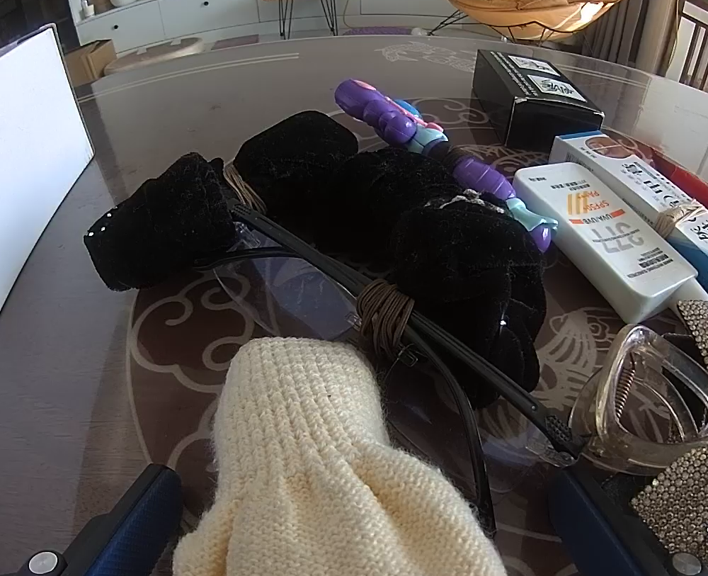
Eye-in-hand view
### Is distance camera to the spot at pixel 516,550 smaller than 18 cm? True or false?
true

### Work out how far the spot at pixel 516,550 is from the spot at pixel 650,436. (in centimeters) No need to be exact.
It comes to 6 cm.

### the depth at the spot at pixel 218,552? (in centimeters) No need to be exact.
Around 6 cm.

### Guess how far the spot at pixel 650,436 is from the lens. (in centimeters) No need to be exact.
That's 11 cm.

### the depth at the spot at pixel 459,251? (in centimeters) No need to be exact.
I'd say 10 cm.

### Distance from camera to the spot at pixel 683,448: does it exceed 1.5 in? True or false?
true

